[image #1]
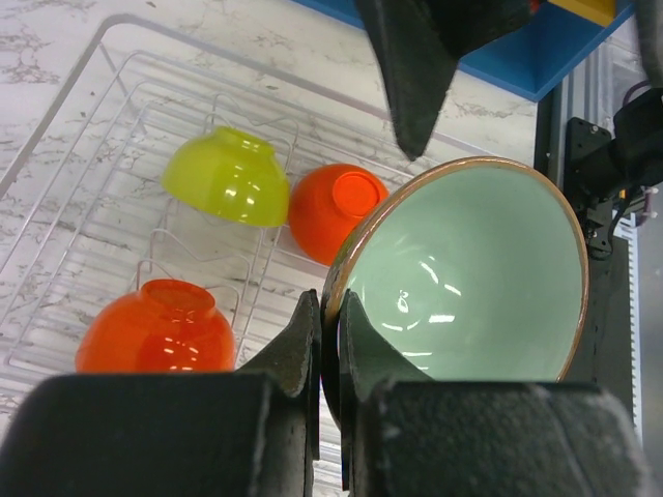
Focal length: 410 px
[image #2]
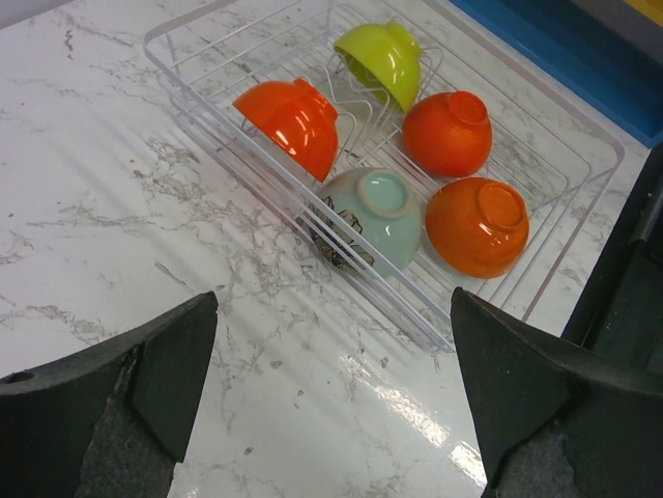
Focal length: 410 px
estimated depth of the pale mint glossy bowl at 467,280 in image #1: 18 cm
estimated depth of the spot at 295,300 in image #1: 41 cm
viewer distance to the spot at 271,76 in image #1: 49 cm
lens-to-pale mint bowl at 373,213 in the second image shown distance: 36 cm
